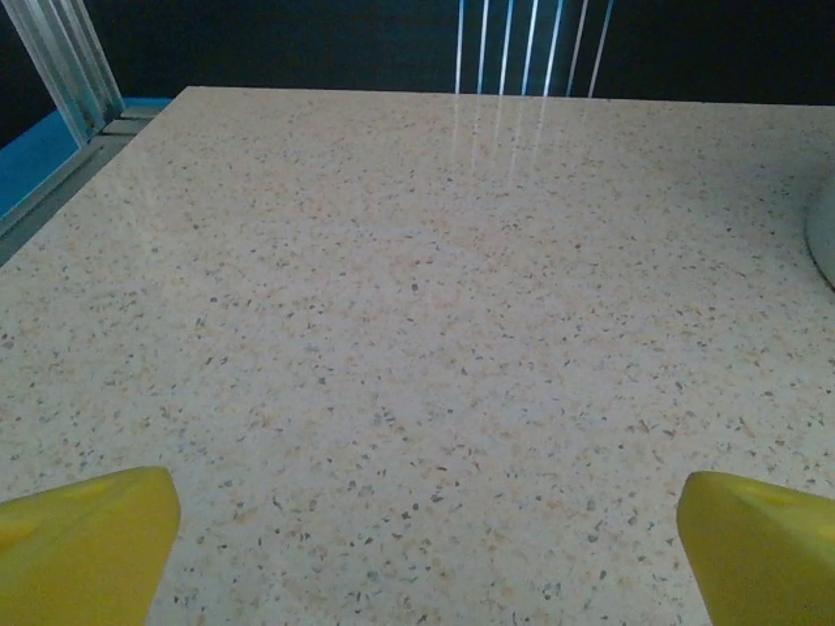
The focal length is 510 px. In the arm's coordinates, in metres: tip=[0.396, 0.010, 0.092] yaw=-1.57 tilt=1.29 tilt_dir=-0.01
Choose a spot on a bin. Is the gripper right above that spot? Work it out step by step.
Bin: pixel (823, 235)
Spot straight below the gripper: below the picture
Gap right in the picture ≈ 0.213 m
Gap up in the picture ≈ 0.181 m
Picture right, in the arm's axes = (cos(yaw), sin(yaw)) = (cos(-1.57), sin(-1.57)) = (0.001, -1.000)
Picture up, in the arm's axes = (-sin(yaw), cos(yaw)) = (1.000, 0.001)
Move = gap right × picture right + gap up × picture up = 0.213 × (0.001, -1.000) + 0.181 × (1.000, 0.001) = (0.181, -0.213) m
Target = tip + move = (0.396, 0.010) + (0.181, -0.213) = (0.577, -0.203) m
Distance to move = √(0.181² + (-0.213)²) = 0.280 m
Lined up (within 0.02 m)? 0.280 ≥ 0.02, so no
